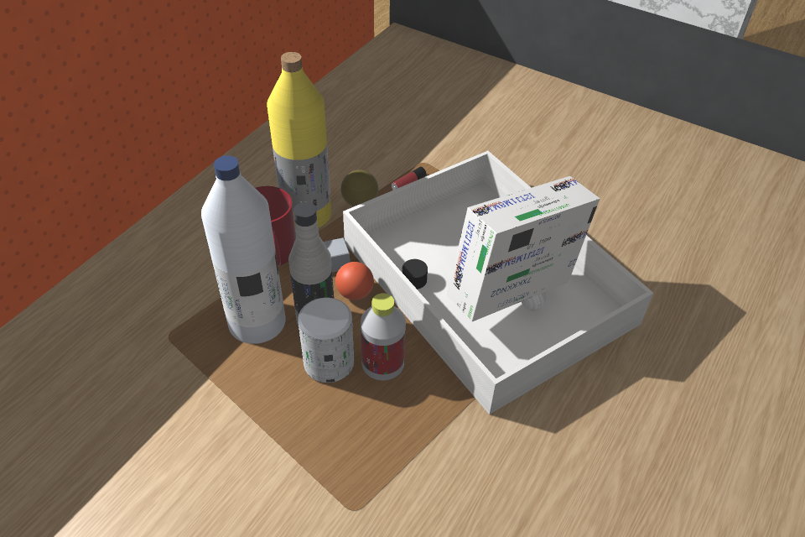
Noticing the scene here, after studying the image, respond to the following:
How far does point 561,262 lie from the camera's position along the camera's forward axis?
3.661 ft

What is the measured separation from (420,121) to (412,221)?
0.30 meters

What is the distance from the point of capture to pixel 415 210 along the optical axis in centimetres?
130.7

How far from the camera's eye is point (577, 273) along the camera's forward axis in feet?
4.02

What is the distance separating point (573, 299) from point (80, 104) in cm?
84.4

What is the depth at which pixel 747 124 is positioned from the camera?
146.1 cm

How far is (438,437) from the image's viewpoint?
1.02 meters

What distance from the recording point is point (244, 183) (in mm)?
942

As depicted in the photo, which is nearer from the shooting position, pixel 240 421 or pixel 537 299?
pixel 240 421

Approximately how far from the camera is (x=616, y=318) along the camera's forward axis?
3.557 feet

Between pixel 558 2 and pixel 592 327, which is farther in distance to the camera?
pixel 558 2

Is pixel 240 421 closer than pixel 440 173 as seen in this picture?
Yes

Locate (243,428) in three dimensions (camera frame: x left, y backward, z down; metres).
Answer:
(0.219, -1.020, 0.220)

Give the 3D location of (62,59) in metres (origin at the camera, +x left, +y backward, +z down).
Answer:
(0.511, -1.114, -0.313)

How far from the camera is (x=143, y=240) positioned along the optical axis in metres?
1.26

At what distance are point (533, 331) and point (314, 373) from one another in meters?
0.34

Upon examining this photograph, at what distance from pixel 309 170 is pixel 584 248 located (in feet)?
1.51
